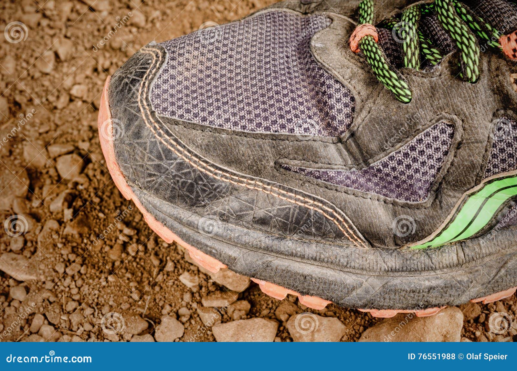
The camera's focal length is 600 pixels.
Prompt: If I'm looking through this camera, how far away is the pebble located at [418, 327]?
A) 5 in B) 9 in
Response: B

